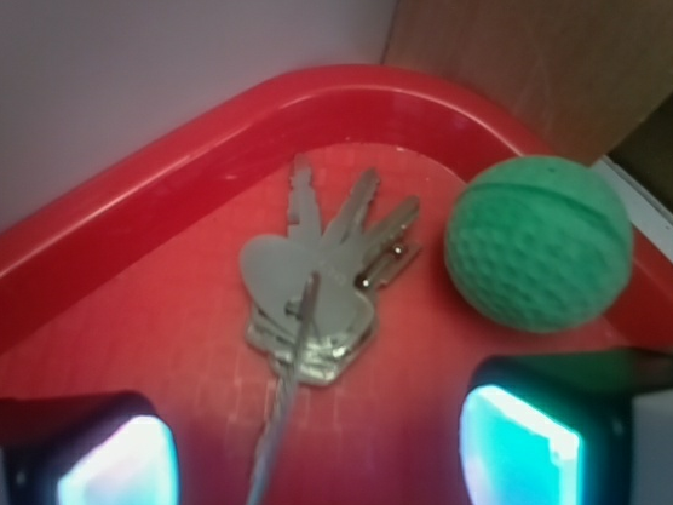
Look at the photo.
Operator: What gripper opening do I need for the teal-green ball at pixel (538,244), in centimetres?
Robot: about 3.8 centimetres
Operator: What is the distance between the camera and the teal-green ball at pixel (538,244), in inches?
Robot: about 3.0 inches
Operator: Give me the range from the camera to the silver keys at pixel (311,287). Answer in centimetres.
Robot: about 10.1 centimetres
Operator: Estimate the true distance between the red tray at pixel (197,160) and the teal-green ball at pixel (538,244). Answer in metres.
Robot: about 0.082 metres
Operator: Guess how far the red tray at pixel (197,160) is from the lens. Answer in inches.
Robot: about 4.0 inches
